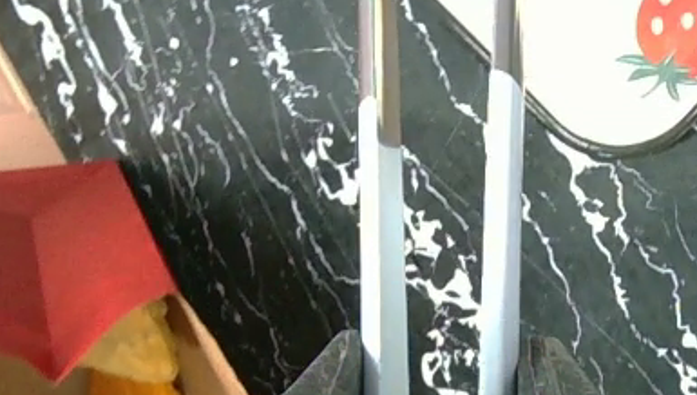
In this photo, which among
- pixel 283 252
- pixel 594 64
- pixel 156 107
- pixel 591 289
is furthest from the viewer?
pixel 156 107

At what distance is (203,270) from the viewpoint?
533 millimetres

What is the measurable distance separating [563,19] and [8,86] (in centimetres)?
42.2

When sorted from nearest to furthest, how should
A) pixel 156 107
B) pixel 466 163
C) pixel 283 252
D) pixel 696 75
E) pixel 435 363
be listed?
1. pixel 696 75
2. pixel 466 163
3. pixel 435 363
4. pixel 283 252
5. pixel 156 107

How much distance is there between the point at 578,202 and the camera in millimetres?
355

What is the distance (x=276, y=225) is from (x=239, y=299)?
0.214 ft

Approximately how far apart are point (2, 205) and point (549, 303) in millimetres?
310

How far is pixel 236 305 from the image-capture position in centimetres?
52.1

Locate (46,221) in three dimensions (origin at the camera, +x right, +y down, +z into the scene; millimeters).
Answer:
(-164, 15, 470)

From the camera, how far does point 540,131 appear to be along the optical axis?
1.184 feet

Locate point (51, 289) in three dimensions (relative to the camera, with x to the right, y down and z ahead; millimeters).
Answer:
(-141, 45, 410)

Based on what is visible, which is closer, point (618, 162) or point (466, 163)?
point (618, 162)

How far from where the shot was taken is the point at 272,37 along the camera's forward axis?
452mm

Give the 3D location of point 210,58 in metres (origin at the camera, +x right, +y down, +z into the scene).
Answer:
(-0.077, -0.080, 0.486)

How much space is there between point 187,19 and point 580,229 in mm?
266

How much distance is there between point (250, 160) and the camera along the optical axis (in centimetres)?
48.4

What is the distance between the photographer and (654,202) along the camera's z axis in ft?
1.087

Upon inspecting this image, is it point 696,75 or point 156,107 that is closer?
point 696,75

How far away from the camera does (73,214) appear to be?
0.473 m

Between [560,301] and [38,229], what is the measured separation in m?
0.288

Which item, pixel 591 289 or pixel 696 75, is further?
pixel 591 289

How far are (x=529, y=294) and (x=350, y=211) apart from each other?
114 mm

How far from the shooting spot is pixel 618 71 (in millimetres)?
325
